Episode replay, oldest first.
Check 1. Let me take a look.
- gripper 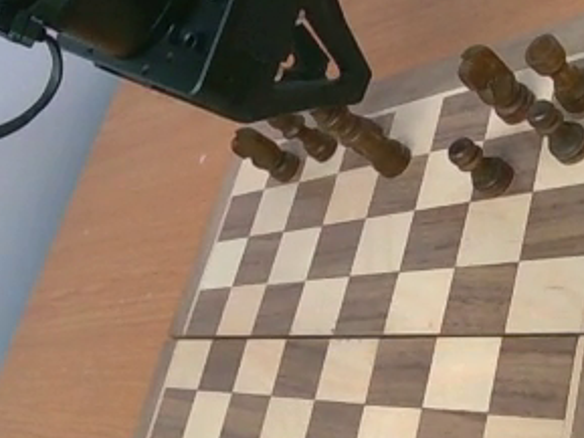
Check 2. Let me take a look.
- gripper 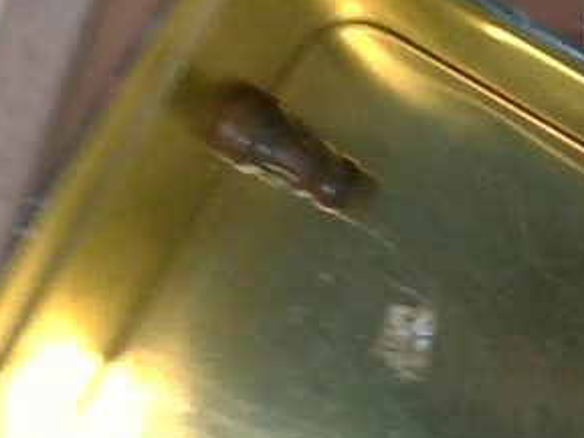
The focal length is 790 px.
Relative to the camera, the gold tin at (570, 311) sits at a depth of 14 cm.
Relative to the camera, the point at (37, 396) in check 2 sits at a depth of 15 cm.
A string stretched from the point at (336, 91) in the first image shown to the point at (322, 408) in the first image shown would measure 13 cm.
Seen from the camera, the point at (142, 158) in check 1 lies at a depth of 67 cm.
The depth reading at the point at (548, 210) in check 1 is 29 cm.
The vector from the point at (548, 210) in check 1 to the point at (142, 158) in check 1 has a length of 44 cm.
